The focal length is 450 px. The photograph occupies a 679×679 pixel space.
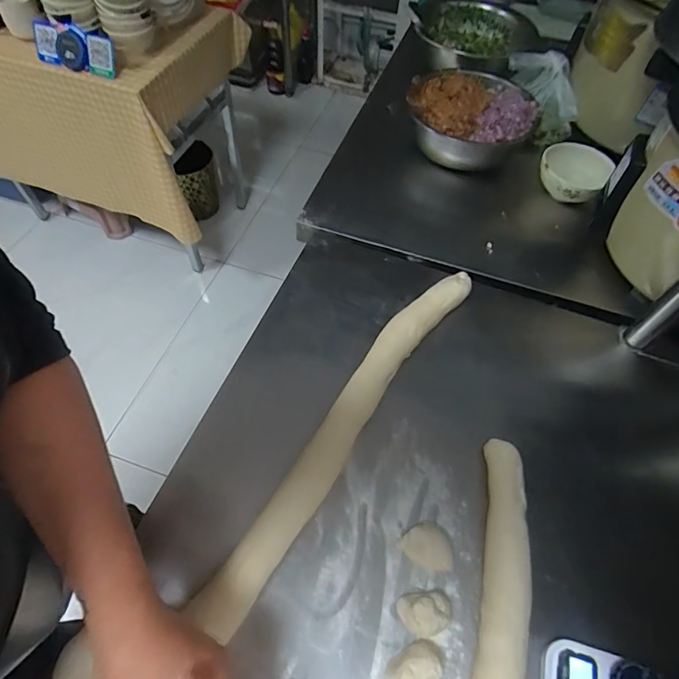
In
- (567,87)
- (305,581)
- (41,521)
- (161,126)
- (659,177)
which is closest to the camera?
(41,521)

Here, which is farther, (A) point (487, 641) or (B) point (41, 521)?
(A) point (487, 641)

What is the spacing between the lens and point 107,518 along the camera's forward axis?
332mm

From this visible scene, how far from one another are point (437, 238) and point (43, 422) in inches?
30.40

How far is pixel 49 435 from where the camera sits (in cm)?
32.7

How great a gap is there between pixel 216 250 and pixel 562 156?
143.8 centimetres

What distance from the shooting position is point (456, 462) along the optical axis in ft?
1.791

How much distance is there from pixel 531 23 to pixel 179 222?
109.0cm

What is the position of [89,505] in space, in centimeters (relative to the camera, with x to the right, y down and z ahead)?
(-18.1, 12.0, 32.8)

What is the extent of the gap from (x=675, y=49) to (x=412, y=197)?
484 millimetres

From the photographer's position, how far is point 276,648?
44.1 centimetres

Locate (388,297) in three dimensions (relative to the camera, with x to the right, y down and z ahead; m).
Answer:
(0.074, -0.063, 0.679)

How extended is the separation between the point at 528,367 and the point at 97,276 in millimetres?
1718

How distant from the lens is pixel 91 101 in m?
1.173

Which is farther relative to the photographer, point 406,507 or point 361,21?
point 361,21

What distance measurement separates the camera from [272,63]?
7.425 ft

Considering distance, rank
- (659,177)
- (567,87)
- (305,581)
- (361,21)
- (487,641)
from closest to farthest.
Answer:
(487,641) < (305,581) < (659,177) < (567,87) < (361,21)

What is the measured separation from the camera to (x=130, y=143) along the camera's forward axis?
1.231 metres

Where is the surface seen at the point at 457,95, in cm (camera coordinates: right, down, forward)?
(21.5, -44.5, 82.3)

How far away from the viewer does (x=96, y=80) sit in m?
1.105

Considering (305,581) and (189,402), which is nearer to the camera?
(305,581)

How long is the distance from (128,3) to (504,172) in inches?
38.51

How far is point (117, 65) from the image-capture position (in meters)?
1.121
